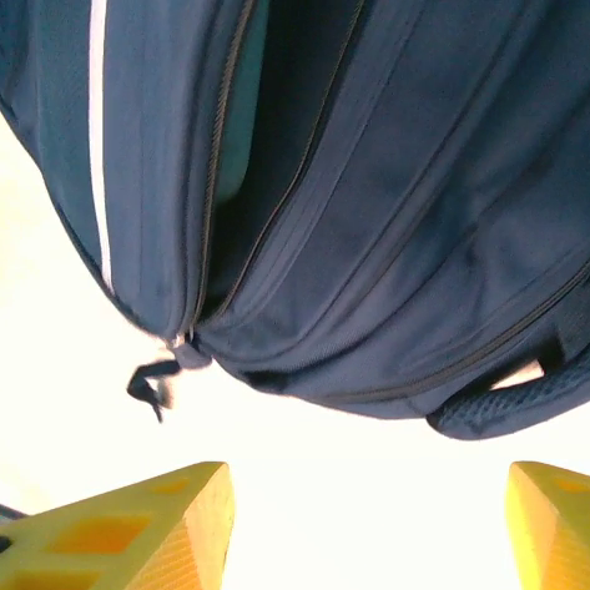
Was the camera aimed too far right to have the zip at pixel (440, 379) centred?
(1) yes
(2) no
2
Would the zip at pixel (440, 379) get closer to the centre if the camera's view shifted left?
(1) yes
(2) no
2
